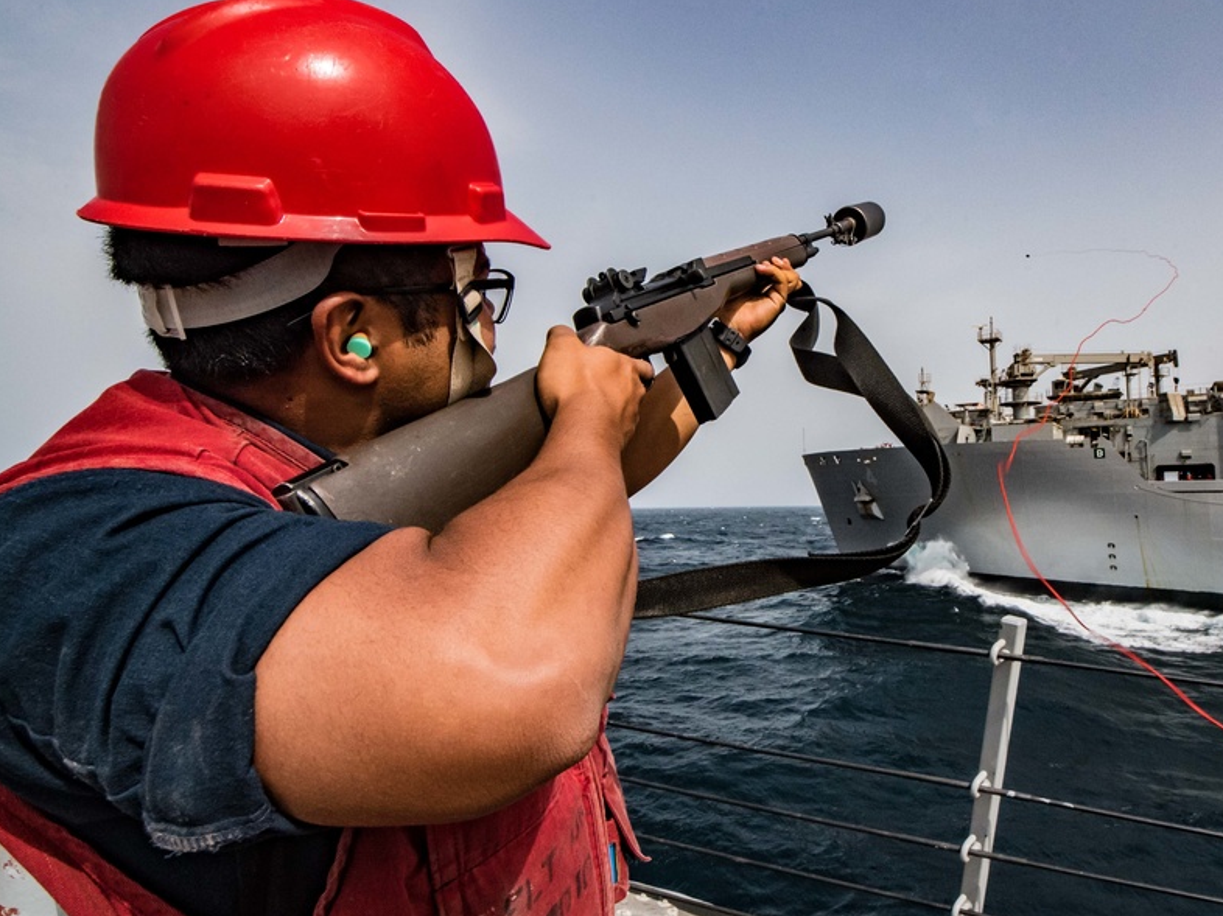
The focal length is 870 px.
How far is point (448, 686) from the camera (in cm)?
36.9
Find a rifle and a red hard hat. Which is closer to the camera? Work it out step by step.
Rifle: pixel (512, 412), depth ≈ 62.9 cm
Red hard hat: pixel (294, 131), depth ≈ 56.2 cm
Depths: 56.2 < 62.9
Closer: red hard hat
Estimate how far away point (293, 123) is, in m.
0.561
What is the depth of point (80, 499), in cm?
41.1
